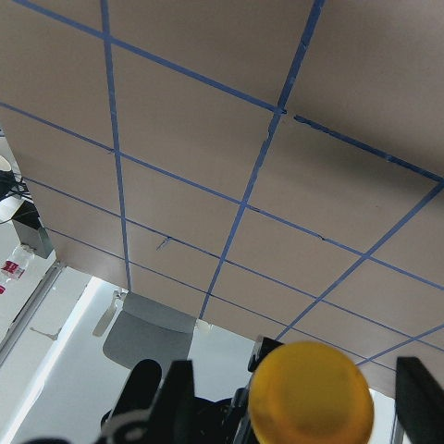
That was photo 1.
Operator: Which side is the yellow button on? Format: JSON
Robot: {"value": "right"}
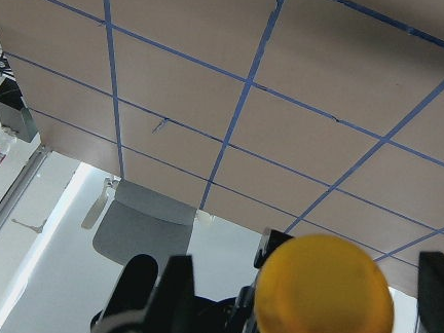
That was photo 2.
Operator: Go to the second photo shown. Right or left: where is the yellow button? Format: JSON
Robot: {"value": "right"}
